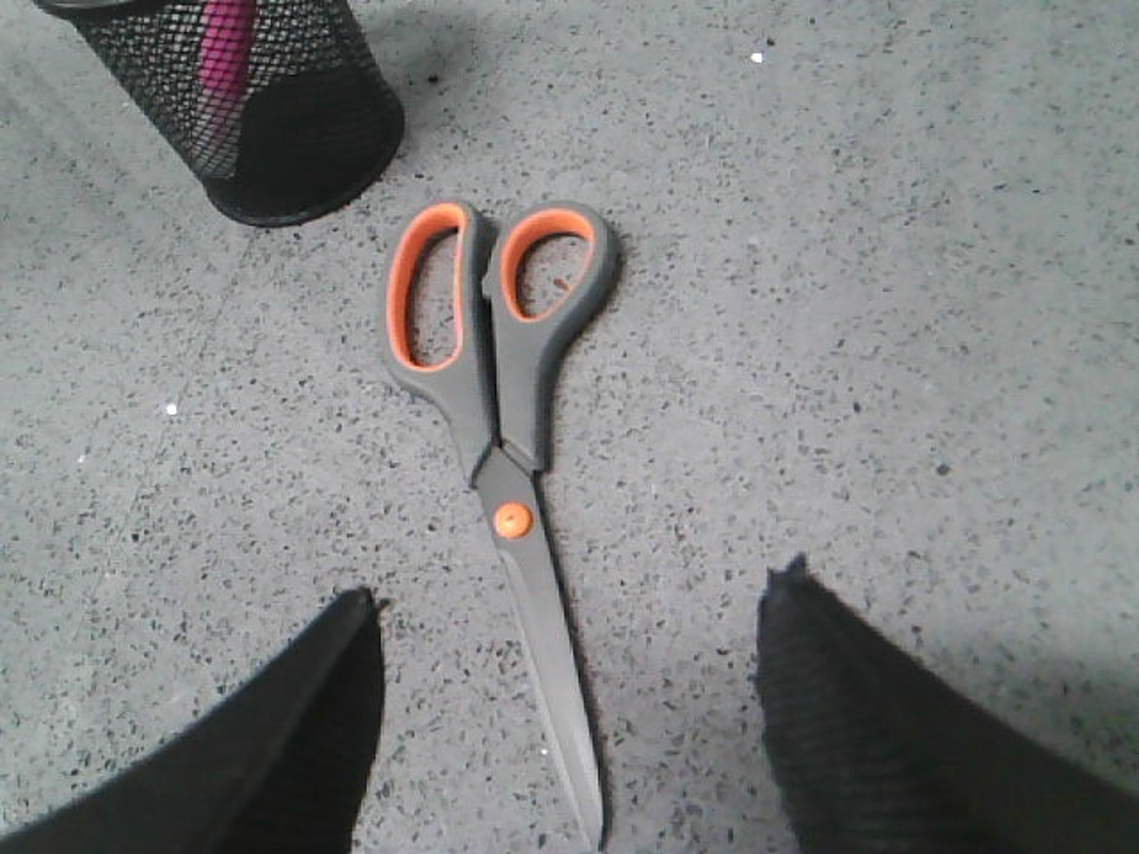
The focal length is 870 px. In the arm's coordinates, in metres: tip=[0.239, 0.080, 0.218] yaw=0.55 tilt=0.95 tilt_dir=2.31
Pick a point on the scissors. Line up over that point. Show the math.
Scissors: at (497, 427)
Going straight down, the gripper lands at: (697, 776)
Offset right in the picture ~ -0.046 m
Offset up in the picture ~ 0.095 m
Picture right, in the arm's axes = (cos(yaw), sin(yaw)) = (cos(0.55), sin(0.55)) = (0.853, 0.523)
Picture up, in the arm's axes = (-sin(yaw), cos(yaw)) = (-0.523, 0.853)
Move = offset right * picture right + offset up * picture up = -0.046 * (0.853, 0.523) + 0.095 * (-0.523, 0.853) = (-0.089, 0.057) m
Goal = tip + move = (0.239, 0.080) + (-0.089, 0.057) = (0.150, 0.137) m
Length of the move = sqrt((-0.089)**2 + 0.057**2) = 0.106 m
Lined up to begin with (within 0.02 m)? 0.106 >= 0.02, so no
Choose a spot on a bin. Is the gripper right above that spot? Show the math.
Bin: at (267, 109)
Going straight down, the gripper lands at: (697, 776)
Offset right in the picture ~ -0.116 m
Offset up in the picture ~ 0.209 m
Picture right, in the arm's axes = (cos(yaw), sin(yaw)) = (cos(0.55), sin(0.55)) = (0.853, 0.523)
Picture up, in the arm's axes = (-sin(yaw), cos(yaw)) = (-0.523, 0.853)
Move = offset right * picture right + offset up * picture up = -0.116 * (0.853, 0.523) + 0.209 * (-0.523, 0.853) = (-0.208, 0.118) m
Goal = tip + move = (0.239, 0.080) + (-0.208, 0.118) = (0.031, 0.198) m
Length of the move = sqrt((-0.208)**2 + 0.118**2) = 0.239 m
Lined up (within 0.02 m)? 0.239 >= 0.02, so no
